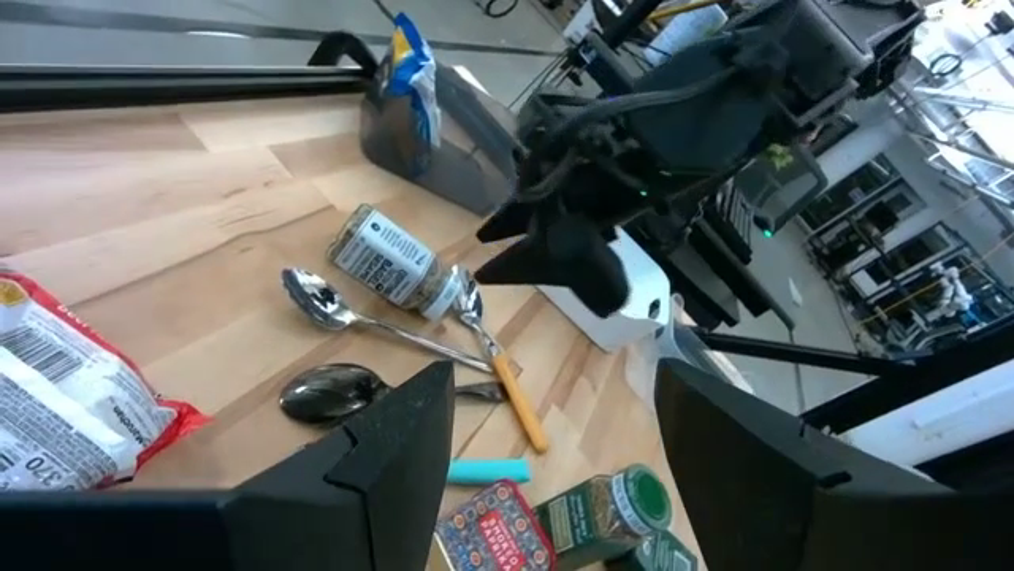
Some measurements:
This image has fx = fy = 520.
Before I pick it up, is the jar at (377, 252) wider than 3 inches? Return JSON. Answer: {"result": false}
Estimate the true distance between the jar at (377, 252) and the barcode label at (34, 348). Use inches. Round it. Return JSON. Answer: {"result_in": 9}
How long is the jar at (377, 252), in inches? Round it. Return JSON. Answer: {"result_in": 4}
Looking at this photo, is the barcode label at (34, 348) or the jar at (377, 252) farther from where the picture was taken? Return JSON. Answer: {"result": "jar"}
